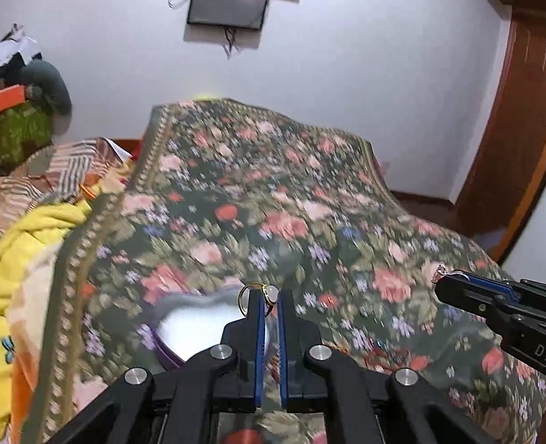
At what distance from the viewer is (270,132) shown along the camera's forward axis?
0.833 metres

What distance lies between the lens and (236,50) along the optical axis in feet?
4.262

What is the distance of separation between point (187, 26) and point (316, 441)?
65.27 inches

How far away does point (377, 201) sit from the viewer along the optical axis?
2.455 feet

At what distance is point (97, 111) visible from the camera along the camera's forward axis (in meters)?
1.312

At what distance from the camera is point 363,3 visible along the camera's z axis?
119.7 centimetres

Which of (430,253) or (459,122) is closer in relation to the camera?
(430,253)

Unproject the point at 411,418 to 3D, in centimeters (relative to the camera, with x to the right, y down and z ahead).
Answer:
(3.3, 4.7, 4.8)

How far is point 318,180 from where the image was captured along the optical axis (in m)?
0.748

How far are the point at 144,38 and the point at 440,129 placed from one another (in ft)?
6.875

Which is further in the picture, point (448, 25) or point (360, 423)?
point (448, 25)

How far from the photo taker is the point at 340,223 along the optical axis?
1.291 ft

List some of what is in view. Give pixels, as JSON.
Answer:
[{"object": "gold ring", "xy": [271, 294]}]

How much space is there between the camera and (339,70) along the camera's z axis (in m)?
1.442

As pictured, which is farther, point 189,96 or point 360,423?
point 189,96

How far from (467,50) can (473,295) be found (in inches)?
89.46

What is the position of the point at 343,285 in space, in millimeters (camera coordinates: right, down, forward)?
(83, 75, 315)

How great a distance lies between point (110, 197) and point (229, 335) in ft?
1.256
